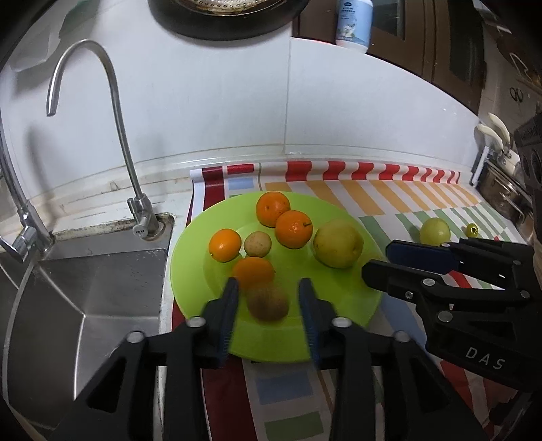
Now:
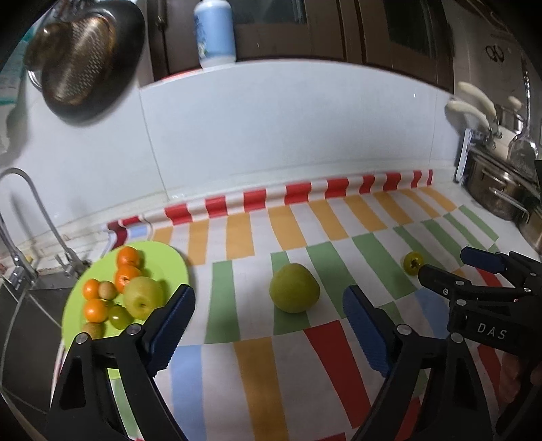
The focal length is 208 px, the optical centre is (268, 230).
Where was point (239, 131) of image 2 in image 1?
[363, 110]
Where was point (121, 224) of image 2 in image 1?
[225, 171]
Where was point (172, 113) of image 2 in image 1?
[317, 73]
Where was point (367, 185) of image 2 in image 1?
[426, 175]
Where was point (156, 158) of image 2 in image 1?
[287, 109]
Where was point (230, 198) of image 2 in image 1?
[347, 165]
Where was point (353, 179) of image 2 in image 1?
[420, 169]
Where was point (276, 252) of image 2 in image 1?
[398, 214]
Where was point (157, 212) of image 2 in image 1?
[276, 164]
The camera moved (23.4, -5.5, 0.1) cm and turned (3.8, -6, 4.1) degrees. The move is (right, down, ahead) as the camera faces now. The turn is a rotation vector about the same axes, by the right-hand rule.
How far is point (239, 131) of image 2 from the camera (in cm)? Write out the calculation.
Match in image 1: (363, 110)
Lens distortion: too large to triangulate
Estimated depth ≈ 29.9 cm
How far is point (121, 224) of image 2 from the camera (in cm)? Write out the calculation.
Match in image 1: (225, 171)
Lens distortion: too large to triangulate
Estimated depth ≈ 32.0 cm
